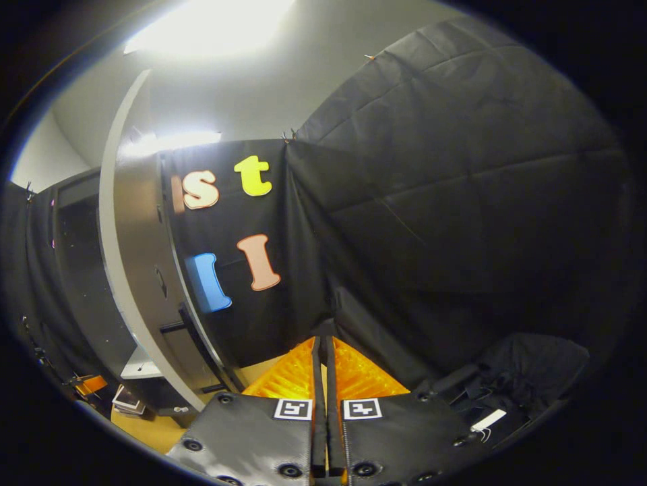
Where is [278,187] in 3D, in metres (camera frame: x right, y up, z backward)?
(-0.260, 0.364, -1.205)

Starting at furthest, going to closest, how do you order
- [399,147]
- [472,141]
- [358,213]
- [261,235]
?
[261,235] → [358,213] → [399,147] → [472,141]

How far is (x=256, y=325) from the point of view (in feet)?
3.280

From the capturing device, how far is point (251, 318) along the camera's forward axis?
99.2 cm

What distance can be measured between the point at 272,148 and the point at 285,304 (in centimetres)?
106.6

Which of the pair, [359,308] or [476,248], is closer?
[476,248]

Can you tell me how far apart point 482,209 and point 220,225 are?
1.059 metres

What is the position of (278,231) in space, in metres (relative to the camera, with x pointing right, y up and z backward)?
(-0.245, 0.070, -1.164)

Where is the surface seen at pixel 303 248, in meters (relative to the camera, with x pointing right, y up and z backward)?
(-0.108, -0.035, -1.171)

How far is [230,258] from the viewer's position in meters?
0.984

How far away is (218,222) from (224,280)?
32.2 cm

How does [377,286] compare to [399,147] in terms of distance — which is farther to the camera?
[377,286]

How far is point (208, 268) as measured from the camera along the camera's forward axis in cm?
87.9

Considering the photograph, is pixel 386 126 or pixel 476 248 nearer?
pixel 476 248

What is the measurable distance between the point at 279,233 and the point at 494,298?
1043 millimetres

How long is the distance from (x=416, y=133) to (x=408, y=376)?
1.134 meters

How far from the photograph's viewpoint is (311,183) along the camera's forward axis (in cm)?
107.6

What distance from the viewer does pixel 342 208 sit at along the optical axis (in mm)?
918

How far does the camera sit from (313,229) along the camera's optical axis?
3.866 feet

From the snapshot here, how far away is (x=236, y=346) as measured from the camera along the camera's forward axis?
90.7 centimetres

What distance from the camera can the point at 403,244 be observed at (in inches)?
27.35

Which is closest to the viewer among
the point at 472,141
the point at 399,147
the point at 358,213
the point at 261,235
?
the point at 472,141

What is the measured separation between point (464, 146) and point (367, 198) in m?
0.417
